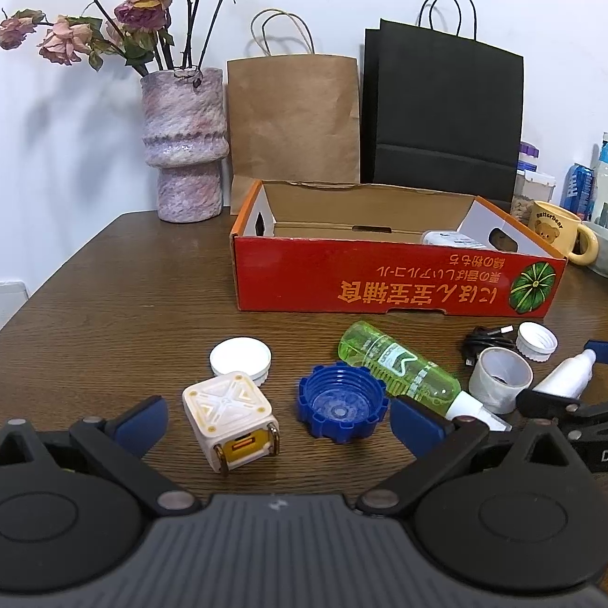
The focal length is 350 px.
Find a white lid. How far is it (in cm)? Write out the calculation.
Location: (241, 358)
Endpoints: (210, 351), (270, 365)
Apparent size = √((270 - 210)² + (365 - 351)²) = 62 px
Actual size ≈ 4.4 cm
Depth = focal length × actual size / apparent size = 350 × 4.4 / 62 = 24.8 cm
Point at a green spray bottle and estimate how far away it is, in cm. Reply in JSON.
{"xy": [394, 365], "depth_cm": 21.1}
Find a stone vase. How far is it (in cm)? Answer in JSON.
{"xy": [184, 145], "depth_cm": 44.7}
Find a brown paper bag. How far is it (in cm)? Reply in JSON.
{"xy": [293, 126], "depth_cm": 48.5}
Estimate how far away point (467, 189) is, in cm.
48.1
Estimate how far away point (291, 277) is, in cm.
28.9
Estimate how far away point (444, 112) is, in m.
0.421
